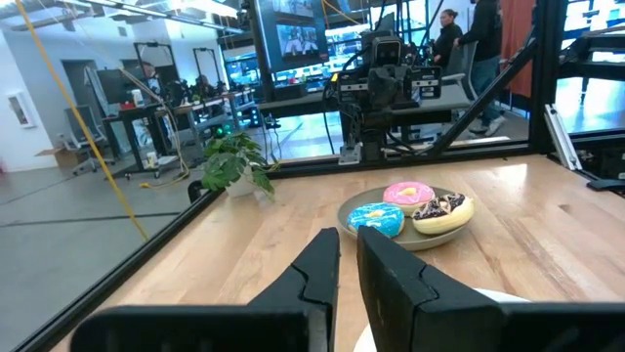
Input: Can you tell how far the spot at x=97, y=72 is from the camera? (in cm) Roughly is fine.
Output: about 369 cm
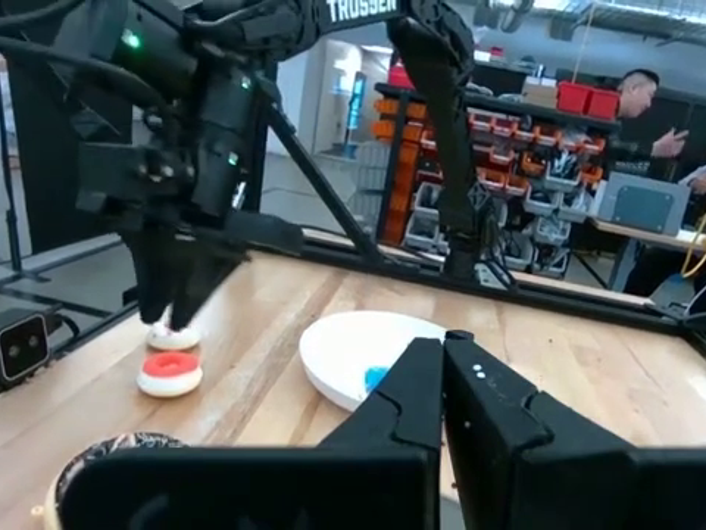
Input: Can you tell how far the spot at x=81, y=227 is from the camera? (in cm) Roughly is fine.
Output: about 281 cm
